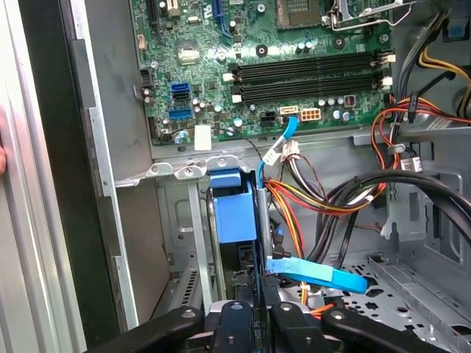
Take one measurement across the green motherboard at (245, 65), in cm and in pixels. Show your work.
True size ~ 23.4 cm
Edge pixels: (140, 72), (384, 57)
Size in pixels = sqrt((384 - 140)**2 + (72 - 57)**2) = 244 px
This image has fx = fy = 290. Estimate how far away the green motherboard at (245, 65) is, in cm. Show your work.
Depth = focal length * true size / size in pixels = 290 * 23.4 / 244 = 27.8 cm
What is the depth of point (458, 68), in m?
0.237
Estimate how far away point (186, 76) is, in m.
0.287
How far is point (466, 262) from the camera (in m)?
0.217
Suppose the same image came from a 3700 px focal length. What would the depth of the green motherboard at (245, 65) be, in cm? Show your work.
Depth = focal length * true size / size in pixels = 3700 * 23.4 / 244 = 354.8 cm
